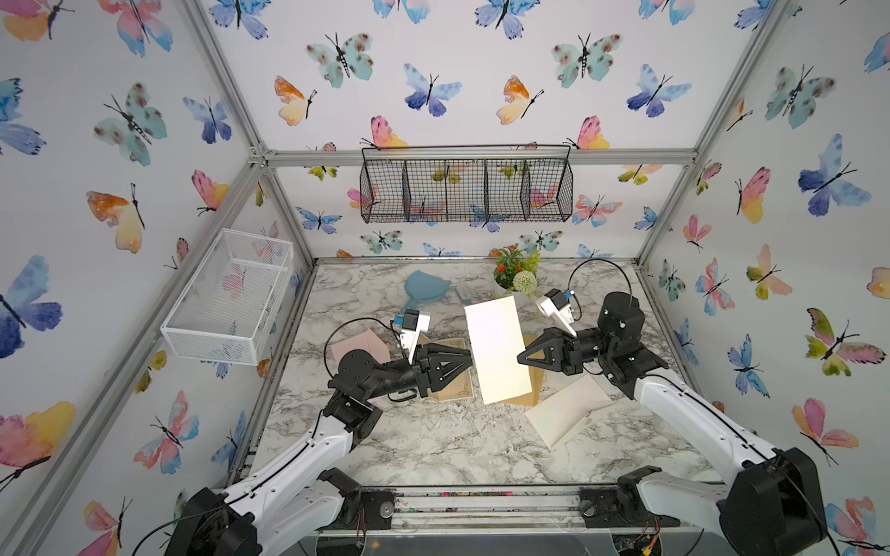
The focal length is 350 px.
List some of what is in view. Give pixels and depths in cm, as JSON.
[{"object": "cream white envelope", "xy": [552, 418], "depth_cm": 88.2}, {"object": "aluminium base rail", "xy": [431, 510], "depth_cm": 76.5}, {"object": "teal plastic dustpan", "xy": [421, 286], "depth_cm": 116.6}]
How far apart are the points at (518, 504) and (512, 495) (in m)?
0.02
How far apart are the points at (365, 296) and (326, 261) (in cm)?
25.2
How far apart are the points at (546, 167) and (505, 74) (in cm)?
25.0
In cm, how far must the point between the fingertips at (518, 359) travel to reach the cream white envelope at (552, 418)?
33.2
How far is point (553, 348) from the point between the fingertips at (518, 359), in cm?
6.8
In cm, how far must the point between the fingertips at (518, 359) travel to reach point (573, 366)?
9.8
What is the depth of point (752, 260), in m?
0.79
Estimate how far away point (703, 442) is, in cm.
47.6
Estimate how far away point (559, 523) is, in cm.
74.4
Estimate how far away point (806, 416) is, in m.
0.67
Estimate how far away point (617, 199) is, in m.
1.08
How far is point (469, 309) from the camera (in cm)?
64.4
